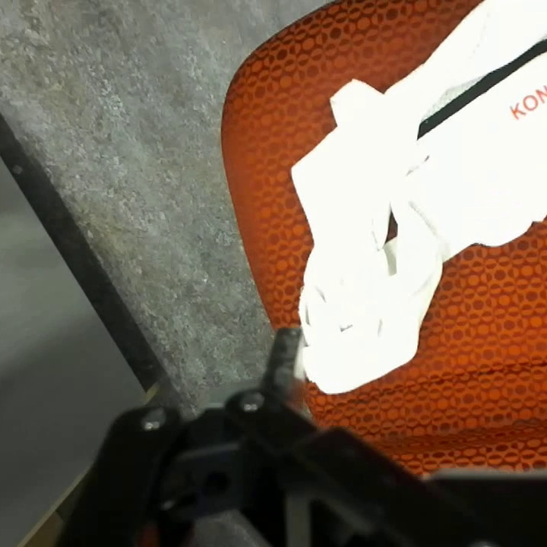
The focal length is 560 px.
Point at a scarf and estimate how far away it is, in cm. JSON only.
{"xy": [478, 182], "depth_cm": 56.9}
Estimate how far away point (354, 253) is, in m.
0.588
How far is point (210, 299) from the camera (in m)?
1.244
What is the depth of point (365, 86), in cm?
52.7
